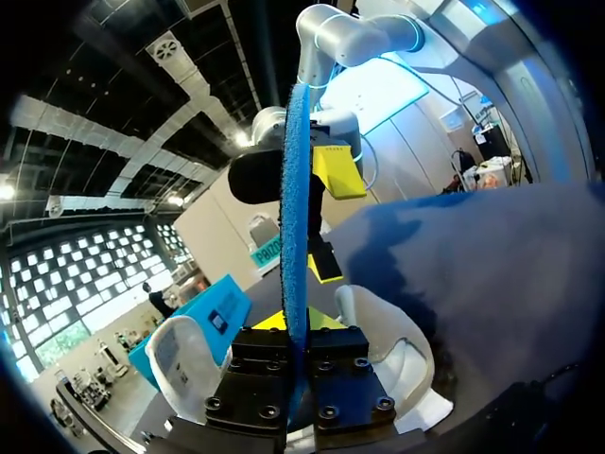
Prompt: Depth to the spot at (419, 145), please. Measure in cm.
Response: roughly 202.6 cm

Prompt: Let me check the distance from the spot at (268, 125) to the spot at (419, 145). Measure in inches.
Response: roughly 99.2 in

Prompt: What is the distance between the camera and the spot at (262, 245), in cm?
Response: roughly 182.6 cm

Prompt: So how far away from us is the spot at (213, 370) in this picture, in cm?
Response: roughly 12.4 cm

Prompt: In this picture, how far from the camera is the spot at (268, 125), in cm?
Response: roughly 26.2 cm

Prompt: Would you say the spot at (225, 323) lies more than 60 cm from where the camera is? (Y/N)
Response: N

